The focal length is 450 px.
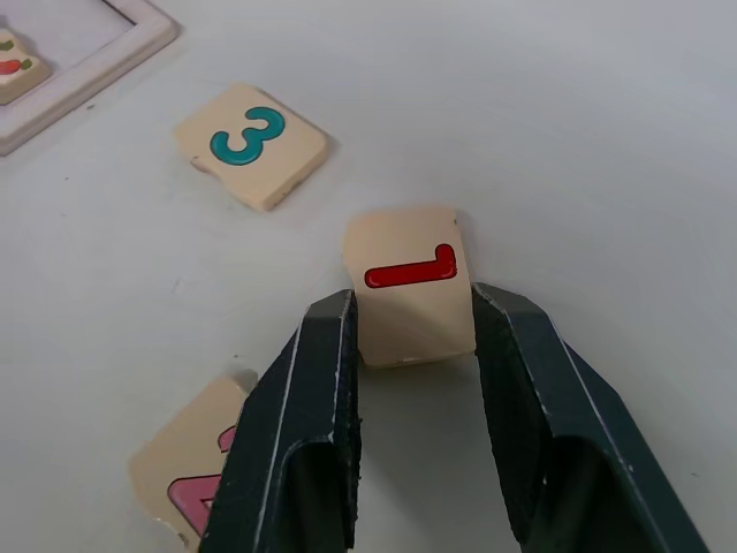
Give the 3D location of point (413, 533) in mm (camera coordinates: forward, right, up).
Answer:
(82, 8, -47)

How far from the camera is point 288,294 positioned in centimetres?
11.0

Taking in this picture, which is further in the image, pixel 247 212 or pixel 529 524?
pixel 247 212

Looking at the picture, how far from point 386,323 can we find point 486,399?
26 mm

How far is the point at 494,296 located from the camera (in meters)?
0.090

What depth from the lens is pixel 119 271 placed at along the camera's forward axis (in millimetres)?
114

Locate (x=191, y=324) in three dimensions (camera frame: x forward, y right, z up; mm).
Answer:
(108, -42, -12)

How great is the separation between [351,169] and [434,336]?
0.054 metres

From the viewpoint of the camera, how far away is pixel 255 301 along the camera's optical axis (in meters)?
0.110

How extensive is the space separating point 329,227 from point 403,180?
2.4 centimetres

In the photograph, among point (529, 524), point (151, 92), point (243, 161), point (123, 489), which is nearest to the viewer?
point (529, 524)

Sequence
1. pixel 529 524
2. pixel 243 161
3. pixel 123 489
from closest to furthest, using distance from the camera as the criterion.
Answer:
pixel 529 524 < pixel 123 489 < pixel 243 161

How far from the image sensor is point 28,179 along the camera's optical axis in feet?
0.411

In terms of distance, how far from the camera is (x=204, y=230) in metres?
0.119

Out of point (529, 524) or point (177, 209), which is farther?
point (177, 209)

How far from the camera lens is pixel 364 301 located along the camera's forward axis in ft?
0.331

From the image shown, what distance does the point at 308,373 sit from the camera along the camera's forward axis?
0.068 m

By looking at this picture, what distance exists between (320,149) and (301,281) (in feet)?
0.115

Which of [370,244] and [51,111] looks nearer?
[370,244]

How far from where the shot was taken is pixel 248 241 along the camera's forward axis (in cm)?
11.7

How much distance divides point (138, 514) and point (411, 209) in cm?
8.8

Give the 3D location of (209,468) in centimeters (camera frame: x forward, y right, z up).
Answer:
(8.8, -3.1, -3.7)
